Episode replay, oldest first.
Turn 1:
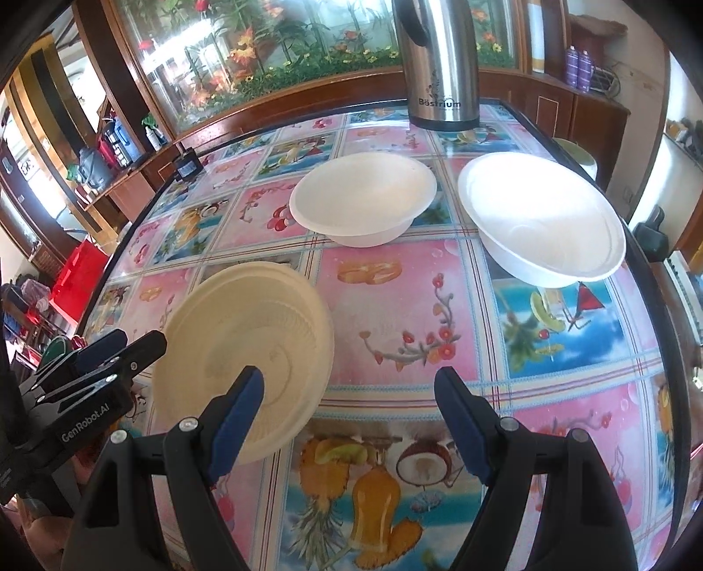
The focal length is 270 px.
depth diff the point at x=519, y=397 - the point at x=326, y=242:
-0.113 m.
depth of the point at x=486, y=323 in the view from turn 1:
0.177 m.
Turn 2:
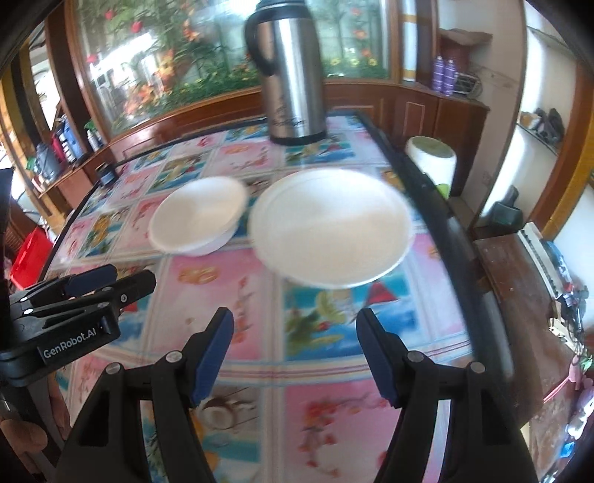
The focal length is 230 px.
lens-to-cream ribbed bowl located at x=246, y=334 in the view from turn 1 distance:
0.215 m.
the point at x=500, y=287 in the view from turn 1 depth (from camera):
0.189 m.
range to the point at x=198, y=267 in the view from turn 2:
0.251 m.
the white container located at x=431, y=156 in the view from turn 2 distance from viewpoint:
0.827 m.
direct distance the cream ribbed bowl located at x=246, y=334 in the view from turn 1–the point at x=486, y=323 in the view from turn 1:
0.189 m.
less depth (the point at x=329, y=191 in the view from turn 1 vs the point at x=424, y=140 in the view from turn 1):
The point at x=329, y=191 in the view from turn 1.
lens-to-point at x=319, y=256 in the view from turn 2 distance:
0.241 m.
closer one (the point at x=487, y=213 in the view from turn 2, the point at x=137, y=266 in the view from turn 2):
The point at x=137, y=266 in the view from turn 2.
